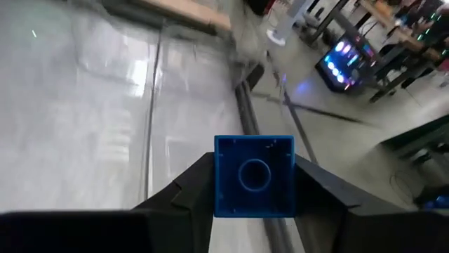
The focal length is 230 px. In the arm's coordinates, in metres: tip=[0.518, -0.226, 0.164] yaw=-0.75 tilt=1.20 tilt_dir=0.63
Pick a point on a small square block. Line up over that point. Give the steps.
Small square block: pixel (254, 175)
Spot straight below the gripper: (245, 166)
Error right in the image ≈ -0.003 m
Error up in the image ≈ -0.013 m
Image right, in the arm's axes = (cos(yaw), sin(yaw)) = (cos(-0.75), sin(-0.75)) = (0.732, -0.682)
Image up, in the arm's axes = (-sin(yaw), cos(yaw)) = (0.682, 0.732)
Move = error right × image right + error up × image up = -0.003 × (0.732, -0.682) + (-0.013) × (0.682, 0.732) = (-0.011, -0.007) m
Goal = tip + move = (0.518, -0.226) + (-0.011, -0.007) = (0.507, -0.233) m
Length of the move = √((-0.011)² + (-0.007)²) = 0.013 m
Lined up already (within 0.02 m)? 0.013 < 0.02, so yes
